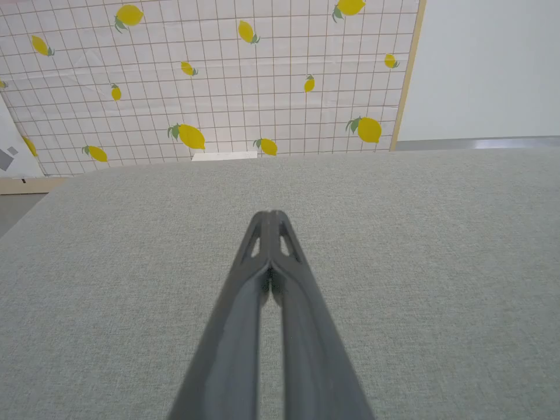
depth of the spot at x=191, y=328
22.2 centimeters

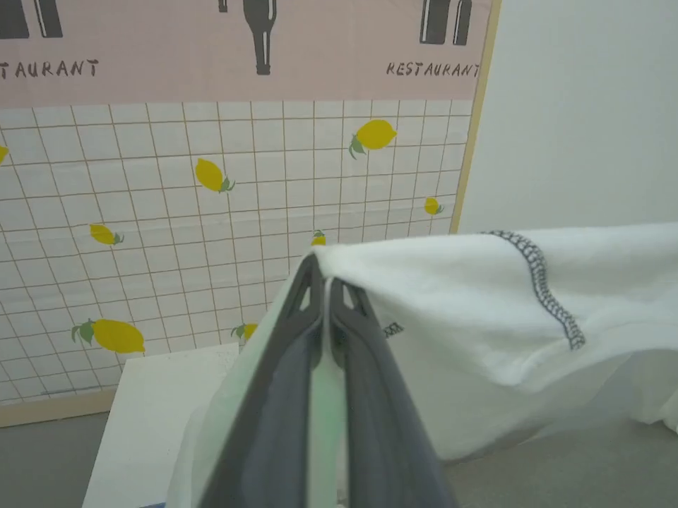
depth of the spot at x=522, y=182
71.4 centimeters

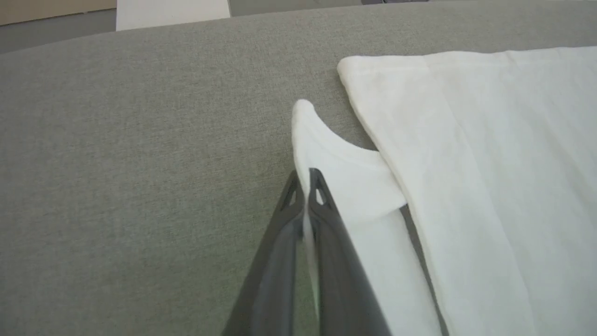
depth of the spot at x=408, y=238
15.1 centimeters

